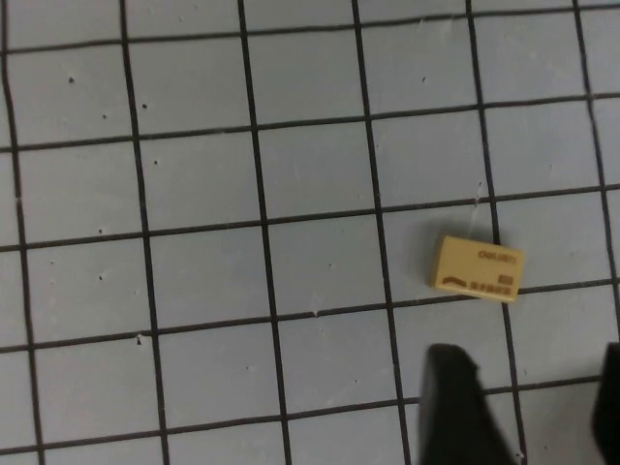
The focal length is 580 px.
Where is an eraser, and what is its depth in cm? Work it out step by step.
Position in the image: (478, 268)
Endpoints: (434, 260), (520, 277)
Size in pixels = sqrt((520 - 434)^2 + (277 - 260)^2) = 88 px
Real size ≈ 3.4 cm
Depth = focal length * real size / size in pixels = 580 * 3.4 / 88 = 22.4 cm
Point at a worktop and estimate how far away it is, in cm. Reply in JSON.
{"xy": [195, 194], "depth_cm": 23.8}
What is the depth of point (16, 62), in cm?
23.7
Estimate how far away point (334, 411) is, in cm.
23.6
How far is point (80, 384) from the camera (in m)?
0.231
